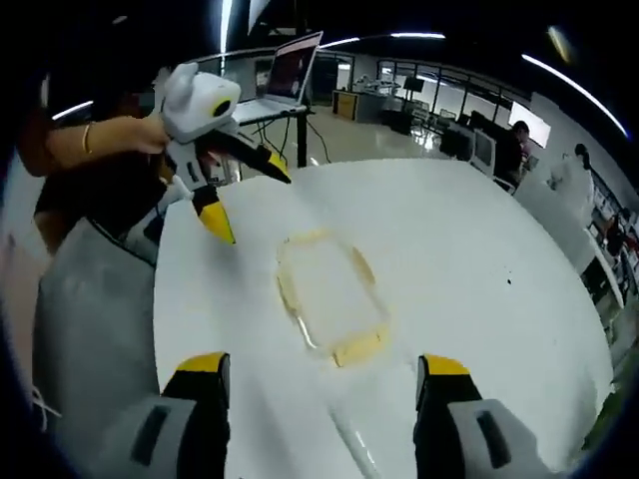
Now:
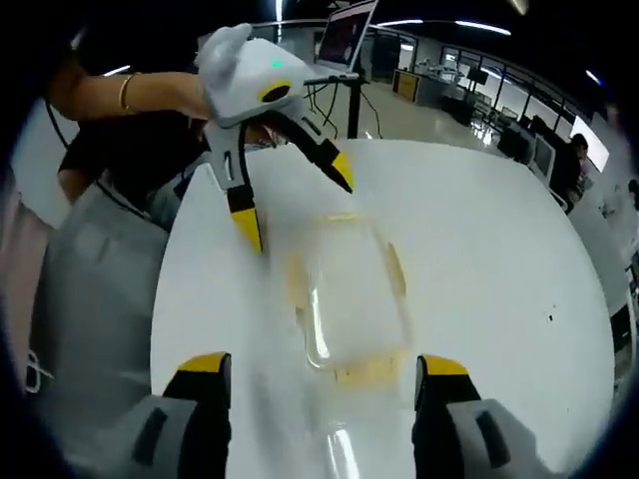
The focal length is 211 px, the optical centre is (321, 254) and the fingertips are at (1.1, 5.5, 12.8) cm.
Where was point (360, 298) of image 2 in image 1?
[338, 293]
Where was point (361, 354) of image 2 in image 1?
[351, 335]
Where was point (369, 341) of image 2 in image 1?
[354, 324]
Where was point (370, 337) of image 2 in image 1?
[354, 321]
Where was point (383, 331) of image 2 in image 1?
[364, 315]
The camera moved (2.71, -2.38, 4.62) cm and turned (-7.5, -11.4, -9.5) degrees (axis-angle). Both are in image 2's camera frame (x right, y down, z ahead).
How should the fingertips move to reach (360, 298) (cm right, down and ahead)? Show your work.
In image 1: (338, 293)
Lens distortion: small
With the camera's turn undone = (338, 293) rotated by (7.5, 11.4, 9.5) degrees = (376, 272)
Shift in y = 272 − 298 = -26 px
Pixels from centre = 272 − 254 = 18 px
Depth = (focal length × move down − pixels from centre × move ahead) / shift = (211 × (-2.38) − 18 × 4.62) / (-26) = (-502.18 − 83.16) / (-26) = -585.34 / (-26) = 22.5 cm
Right of the camera ≈ 4.3 cm
Down from the camera ≈ 4.9 cm
From the fingertips = (right, down, depth) − fingertips = (4.3, 4.9, 22.5) − (1.1, 5.5, 12.8) = (3.2, -0.6, 9.7) cm
Between the fingers? no
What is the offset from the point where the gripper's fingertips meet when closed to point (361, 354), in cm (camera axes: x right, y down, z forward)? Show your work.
In image 1: (351, 335)
Lens distortion: too large to triangulate
Depth by eye ≈ 18.5 cm
Right of the camera ≈ 3.9 cm
Down from the camera ≈ 9.8 cm
From the fingertips = (right, down, depth) − fingertips = (3.9, 9.8, 18.5) − (1.1, 5.5, 12.8) = (2.8, 4.3, 5.7) cm
Between the fingers? no
